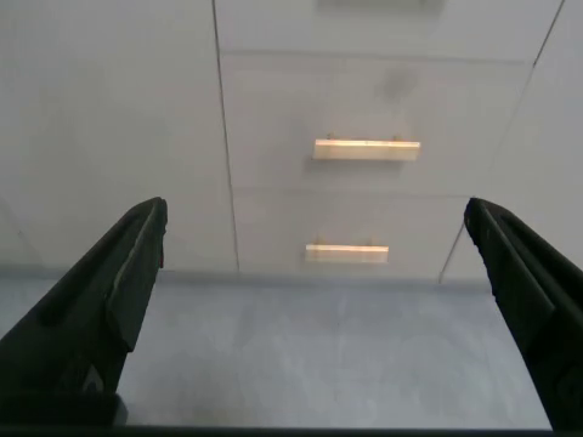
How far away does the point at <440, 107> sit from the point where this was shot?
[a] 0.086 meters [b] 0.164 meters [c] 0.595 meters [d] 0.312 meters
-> c
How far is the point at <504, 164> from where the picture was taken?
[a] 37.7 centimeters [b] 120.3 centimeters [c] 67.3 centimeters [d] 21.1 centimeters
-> c
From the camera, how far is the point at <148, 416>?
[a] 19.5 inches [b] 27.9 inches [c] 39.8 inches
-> b
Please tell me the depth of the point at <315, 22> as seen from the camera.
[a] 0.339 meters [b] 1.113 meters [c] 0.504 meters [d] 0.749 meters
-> c
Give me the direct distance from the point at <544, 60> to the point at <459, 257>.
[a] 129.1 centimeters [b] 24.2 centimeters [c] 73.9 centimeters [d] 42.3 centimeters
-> d
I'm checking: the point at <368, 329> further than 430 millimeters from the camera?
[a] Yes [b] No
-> a
